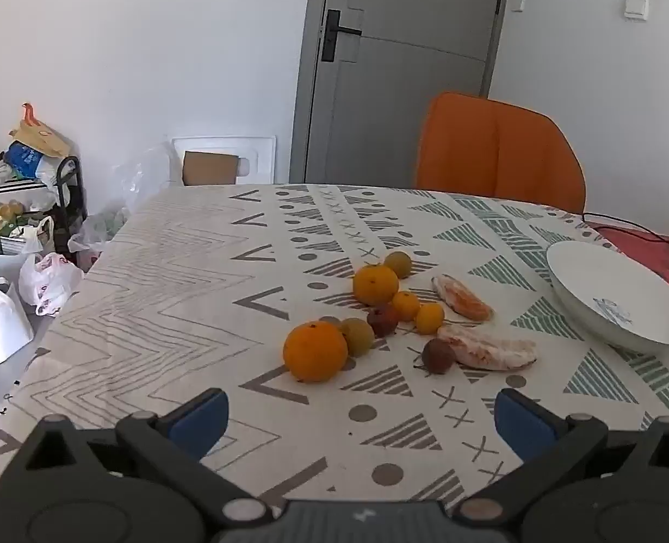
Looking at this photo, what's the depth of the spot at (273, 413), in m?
0.24 metres.
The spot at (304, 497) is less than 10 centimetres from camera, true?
No.
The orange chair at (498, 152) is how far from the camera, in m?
0.90 metres.
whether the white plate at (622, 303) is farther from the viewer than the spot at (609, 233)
No.
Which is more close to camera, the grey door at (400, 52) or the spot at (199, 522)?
The spot at (199, 522).
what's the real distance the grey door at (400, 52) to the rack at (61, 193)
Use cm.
157 centimetres.
